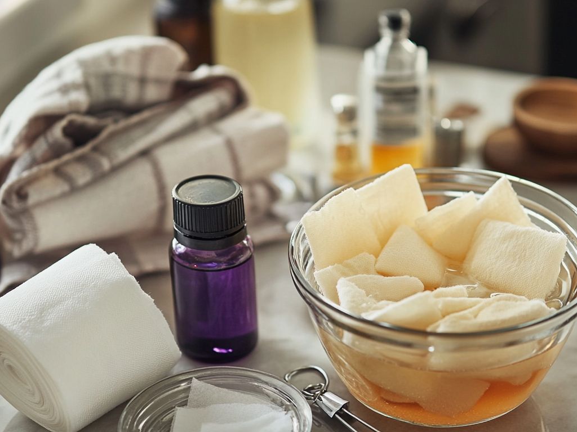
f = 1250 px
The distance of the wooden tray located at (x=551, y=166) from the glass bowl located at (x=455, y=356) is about 27.8 centimeters.
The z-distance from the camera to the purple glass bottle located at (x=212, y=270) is 57.1 centimeters.
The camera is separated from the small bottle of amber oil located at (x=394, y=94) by 71.2 centimeters.
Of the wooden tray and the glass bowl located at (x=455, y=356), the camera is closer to the glass bowl.
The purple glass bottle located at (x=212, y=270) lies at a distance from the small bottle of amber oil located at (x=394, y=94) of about 19.3 centimeters.
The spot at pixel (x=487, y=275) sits 55.9 centimeters from the camera.
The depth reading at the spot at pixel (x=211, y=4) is 79.5 centimeters.
